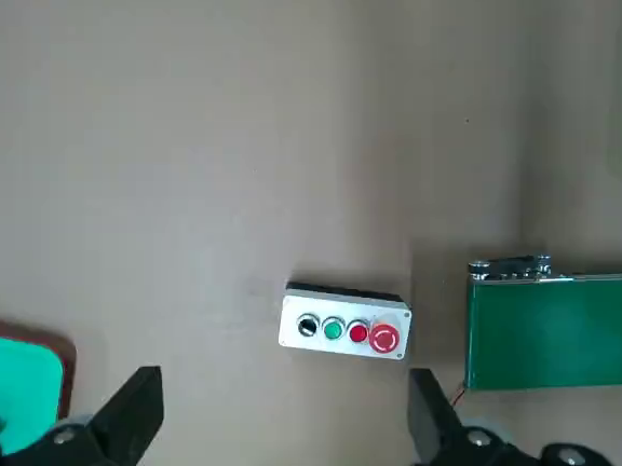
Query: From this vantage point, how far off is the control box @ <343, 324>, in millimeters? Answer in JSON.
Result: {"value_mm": 546}
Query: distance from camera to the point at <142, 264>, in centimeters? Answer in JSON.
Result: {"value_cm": 60.3}
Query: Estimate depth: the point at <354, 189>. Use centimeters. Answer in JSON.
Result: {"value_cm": 59.0}
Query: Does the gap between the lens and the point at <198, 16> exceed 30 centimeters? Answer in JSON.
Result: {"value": true}
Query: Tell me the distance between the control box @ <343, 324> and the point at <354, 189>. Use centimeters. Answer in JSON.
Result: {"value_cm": 18.7}
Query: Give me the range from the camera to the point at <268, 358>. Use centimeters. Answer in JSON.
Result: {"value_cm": 62.9}
